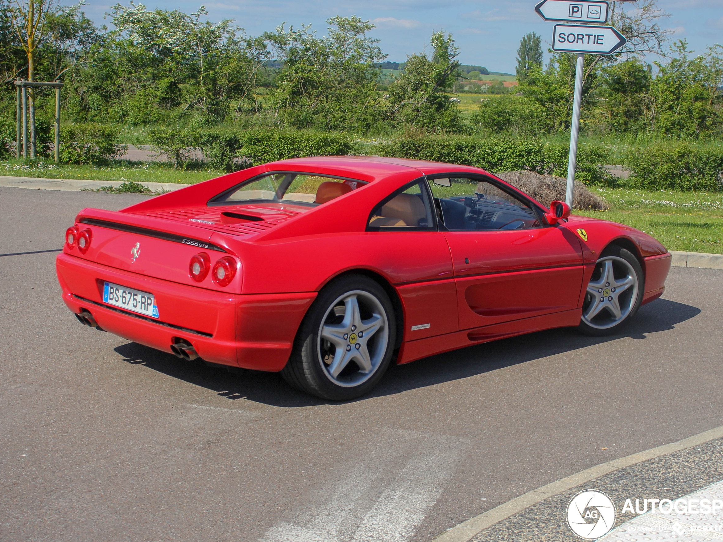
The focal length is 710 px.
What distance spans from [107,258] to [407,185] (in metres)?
1.87

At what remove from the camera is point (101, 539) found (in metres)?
2.58

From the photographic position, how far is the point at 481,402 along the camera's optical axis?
164 inches

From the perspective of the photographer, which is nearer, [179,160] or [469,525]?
[469,525]

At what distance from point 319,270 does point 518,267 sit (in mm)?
1665

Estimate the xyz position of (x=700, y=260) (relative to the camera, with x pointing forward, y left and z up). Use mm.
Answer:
(8925, -4269, 130)

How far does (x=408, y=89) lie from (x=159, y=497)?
1395 inches

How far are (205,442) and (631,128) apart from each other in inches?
1469

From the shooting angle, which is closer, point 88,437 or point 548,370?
point 88,437

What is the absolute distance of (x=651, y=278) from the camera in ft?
19.7

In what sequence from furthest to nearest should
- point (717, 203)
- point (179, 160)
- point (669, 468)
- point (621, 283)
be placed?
point (179, 160) > point (717, 203) > point (621, 283) > point (669, 468)

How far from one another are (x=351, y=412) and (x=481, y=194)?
6.48 ft

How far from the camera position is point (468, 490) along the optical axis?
10.1 feet

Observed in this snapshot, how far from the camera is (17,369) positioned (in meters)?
4.36

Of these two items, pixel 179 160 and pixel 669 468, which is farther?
pixel 179 160

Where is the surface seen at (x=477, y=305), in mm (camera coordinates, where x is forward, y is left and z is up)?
(4654, -765, -230)

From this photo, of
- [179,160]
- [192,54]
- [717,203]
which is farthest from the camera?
[192,54]

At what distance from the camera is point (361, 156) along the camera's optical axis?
559cm

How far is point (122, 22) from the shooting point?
42150mm

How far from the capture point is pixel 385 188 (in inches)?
172

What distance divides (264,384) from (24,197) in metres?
10.3

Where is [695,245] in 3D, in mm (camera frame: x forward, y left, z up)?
(9614, -4523, 349)

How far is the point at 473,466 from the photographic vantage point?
330 centimetres
